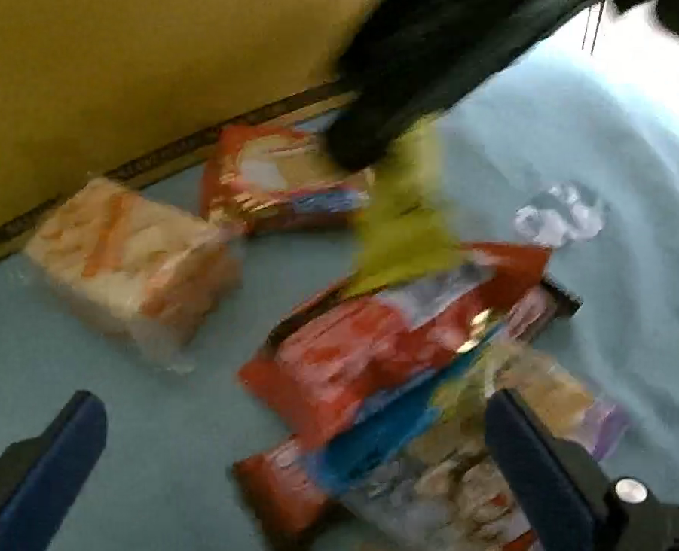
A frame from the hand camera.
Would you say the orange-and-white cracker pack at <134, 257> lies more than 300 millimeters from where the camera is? no
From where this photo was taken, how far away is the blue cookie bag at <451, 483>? 10 centimeters
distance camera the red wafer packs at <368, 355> 11 centimeters
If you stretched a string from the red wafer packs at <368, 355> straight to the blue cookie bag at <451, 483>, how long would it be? 4 centimeters
